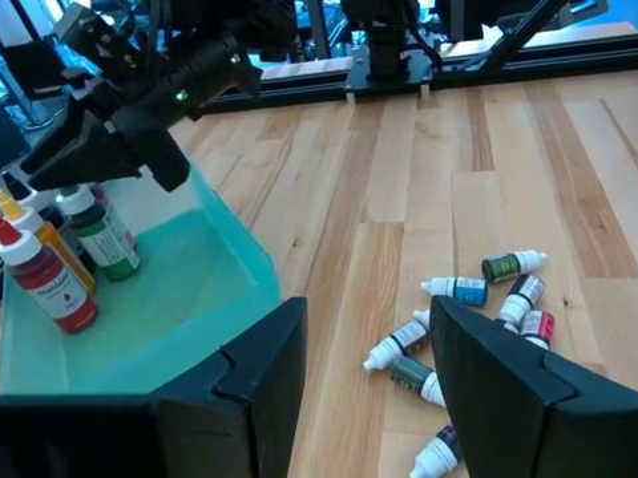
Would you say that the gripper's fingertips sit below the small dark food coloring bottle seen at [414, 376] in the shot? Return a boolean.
false

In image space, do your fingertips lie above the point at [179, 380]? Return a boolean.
true

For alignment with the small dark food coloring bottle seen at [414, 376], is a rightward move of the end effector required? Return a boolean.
true

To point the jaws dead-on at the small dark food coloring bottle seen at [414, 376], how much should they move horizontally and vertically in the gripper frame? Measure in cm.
right by 4.0; down by 11.4

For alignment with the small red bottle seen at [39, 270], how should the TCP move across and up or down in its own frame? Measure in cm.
left by 24.0; down by 7.9

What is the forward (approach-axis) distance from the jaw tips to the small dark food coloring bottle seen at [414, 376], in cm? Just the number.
12.6

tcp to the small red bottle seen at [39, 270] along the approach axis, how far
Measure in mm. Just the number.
209

